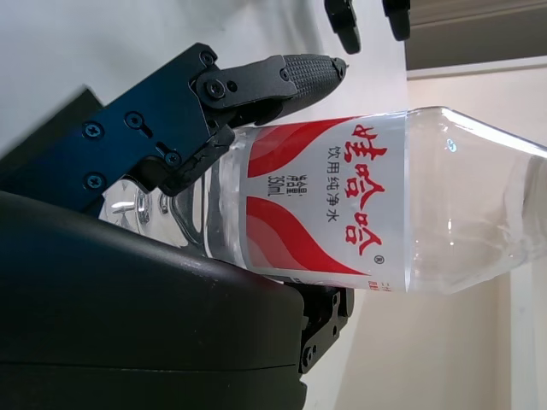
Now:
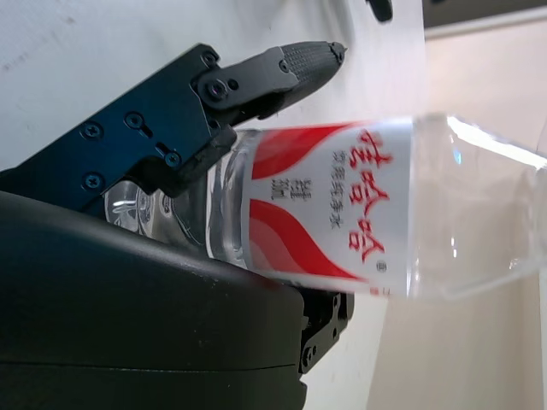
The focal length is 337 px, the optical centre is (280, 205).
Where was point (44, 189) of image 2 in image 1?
on the gripper
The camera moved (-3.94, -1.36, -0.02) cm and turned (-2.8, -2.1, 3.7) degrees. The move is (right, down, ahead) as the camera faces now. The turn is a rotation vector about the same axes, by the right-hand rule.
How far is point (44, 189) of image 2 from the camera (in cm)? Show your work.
In image 1: it moves with the camera, so can't triangulate
Depth ~ 6.2 cm
